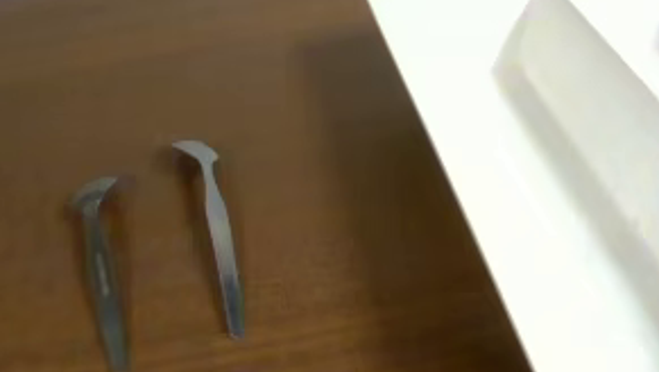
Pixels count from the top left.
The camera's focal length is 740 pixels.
depth of point <648, 259>
Give it in centimetres.
31.5 centimetres

how far away is point <458, 182> from point <503, 123>
Give it in centimetres.
11.6 centimetres

How much distance lies between point <297, 209> and point <490, 69>, point to point? Give it in centimetres.
14.5 centimetres

Is it point <521, 271> or point <503, 123> that's farther from the camera?
Point <503, 123>

Estimate the camera's range to point <297, 209>. Give it in centimetres.
34.8 centimetres

Any idea how far point <186, 155> is from point <648, 259>? Give it in centimetres.
21.7 centimetres

